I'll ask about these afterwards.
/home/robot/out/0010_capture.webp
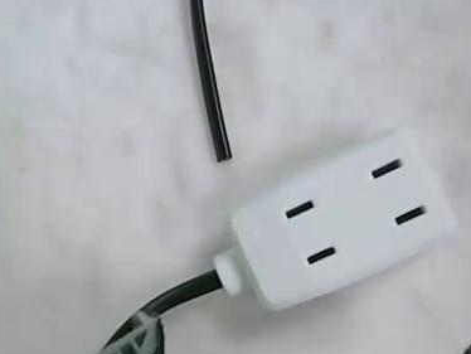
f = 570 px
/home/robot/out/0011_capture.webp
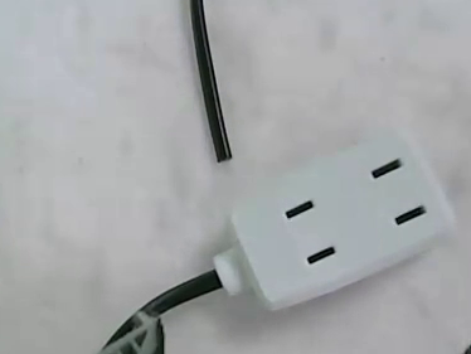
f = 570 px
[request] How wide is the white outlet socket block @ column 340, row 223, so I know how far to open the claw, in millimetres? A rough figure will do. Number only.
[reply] 29
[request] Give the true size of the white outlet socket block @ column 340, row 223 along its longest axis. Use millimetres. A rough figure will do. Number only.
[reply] 46
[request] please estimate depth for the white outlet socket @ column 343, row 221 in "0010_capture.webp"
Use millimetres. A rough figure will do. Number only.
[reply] 131
